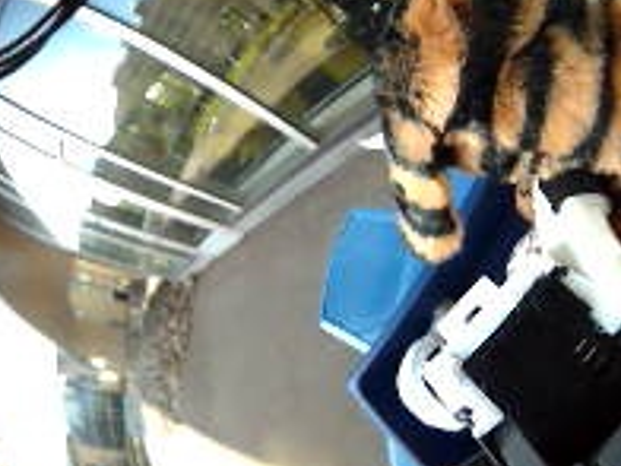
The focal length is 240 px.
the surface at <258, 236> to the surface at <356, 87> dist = 172 cm
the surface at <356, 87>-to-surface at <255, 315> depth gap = 78 cm
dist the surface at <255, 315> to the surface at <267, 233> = 78 cm
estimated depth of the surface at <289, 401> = 152 cm
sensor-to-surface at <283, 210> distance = 230 cm
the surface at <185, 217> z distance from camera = 254 cm
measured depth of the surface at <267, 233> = 241 cm
